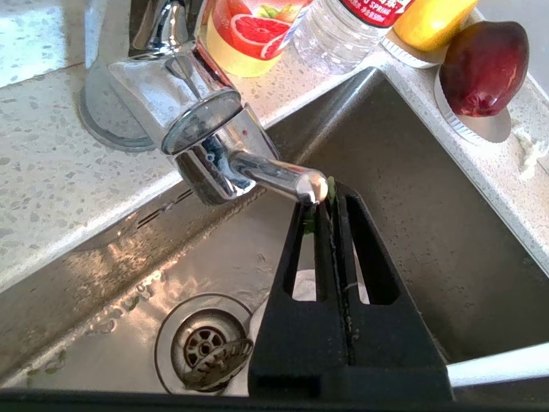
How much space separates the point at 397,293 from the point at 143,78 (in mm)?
135

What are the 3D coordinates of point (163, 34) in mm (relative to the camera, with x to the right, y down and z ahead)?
(-45, -70, 153)

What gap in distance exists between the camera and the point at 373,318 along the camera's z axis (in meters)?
0.080

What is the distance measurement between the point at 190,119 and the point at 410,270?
45.8cm

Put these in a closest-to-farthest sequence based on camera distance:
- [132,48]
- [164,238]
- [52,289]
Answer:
[132,48]
[52,289]
[164,238]

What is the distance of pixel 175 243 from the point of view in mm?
414

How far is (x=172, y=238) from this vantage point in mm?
383

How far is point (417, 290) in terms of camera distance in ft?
1.778

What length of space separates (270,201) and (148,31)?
16.43 inches

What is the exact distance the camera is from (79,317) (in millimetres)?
357

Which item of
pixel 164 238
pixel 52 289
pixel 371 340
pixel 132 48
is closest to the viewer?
pixel 371 340

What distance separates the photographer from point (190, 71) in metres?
0.162

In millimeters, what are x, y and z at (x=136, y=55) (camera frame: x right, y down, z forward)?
(-57, -63, 157)

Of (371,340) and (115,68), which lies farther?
(115,68)

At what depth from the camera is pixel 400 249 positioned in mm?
521

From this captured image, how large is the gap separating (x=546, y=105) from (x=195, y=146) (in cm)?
43.7

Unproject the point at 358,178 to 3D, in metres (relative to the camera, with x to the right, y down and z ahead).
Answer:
(0.117, -0.038, 0.501)

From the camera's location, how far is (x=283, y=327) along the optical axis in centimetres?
8.0

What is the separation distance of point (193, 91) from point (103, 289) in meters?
0.246

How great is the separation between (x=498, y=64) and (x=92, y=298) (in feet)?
1.426

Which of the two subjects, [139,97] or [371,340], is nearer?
[371,340]

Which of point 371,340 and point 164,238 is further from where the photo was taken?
point 164,238

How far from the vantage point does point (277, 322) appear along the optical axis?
82 millimetres
